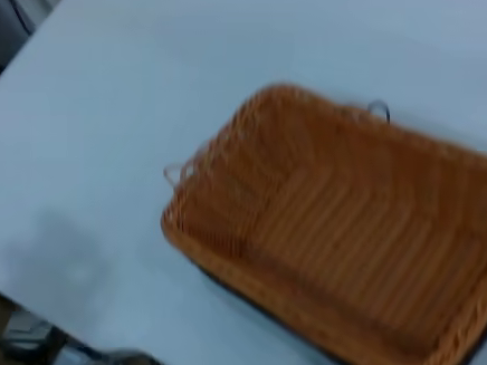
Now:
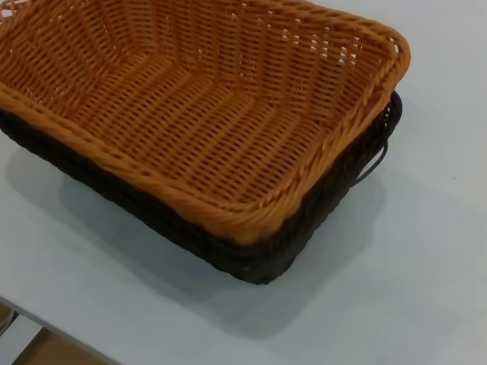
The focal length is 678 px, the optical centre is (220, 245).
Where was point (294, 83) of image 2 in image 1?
[446, 201]
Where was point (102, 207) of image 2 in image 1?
hidden
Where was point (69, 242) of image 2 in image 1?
[259, 347]
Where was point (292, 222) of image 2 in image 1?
out of view
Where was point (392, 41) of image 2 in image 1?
out of view
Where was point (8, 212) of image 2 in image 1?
[207, 320]
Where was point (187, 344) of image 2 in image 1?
out of view
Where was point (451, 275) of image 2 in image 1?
out of view
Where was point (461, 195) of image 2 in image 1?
out of view
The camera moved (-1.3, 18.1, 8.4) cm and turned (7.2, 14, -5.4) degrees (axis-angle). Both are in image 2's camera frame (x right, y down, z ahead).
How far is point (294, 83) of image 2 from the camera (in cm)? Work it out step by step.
Same point in image 1: (446, 201)
Lens distortion: small
Without the rotation = (446, 201) rotated by (-7.2, -14, 5.4) degrees = (272, 300)
Shift in y = 300 - 83 = 217 px
Pixels from centre = 300 - 245 = 55 px
Depth = (focal length * move down - pixels from centre * move ahead) / shift = (678 * 18.1 - 55 * 8.4) / 217 = (12271.8 - 462) / 217 = 11809.8 / 217 = 54.4 cm
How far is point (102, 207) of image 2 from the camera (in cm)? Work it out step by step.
Same point in image 1: hidden, so can't triangulate
Depth by eye ≈ 56.9 cm
